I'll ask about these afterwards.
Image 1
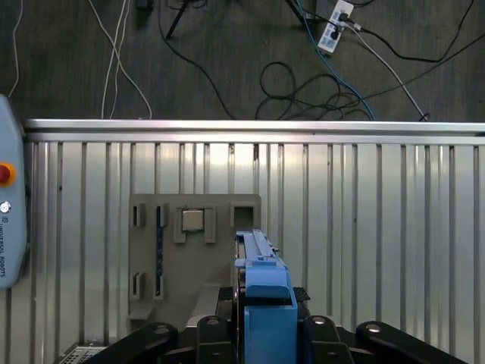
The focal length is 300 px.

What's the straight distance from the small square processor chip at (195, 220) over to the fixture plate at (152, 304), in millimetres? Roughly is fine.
151 mm.
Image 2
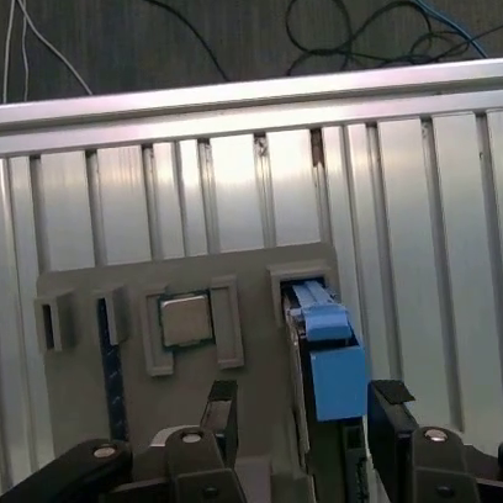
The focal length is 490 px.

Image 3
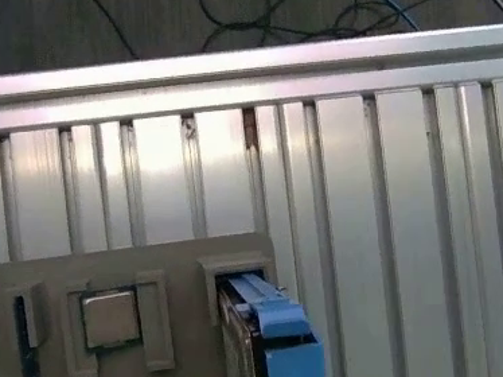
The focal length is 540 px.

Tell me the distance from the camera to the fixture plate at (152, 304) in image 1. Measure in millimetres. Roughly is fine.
473 mm.
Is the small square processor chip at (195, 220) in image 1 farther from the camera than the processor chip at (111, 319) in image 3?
Yes.
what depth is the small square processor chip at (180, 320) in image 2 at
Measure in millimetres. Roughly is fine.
323 mm.
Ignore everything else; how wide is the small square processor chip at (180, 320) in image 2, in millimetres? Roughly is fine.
31 mm.
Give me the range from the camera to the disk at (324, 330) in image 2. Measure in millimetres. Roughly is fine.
185 mm.
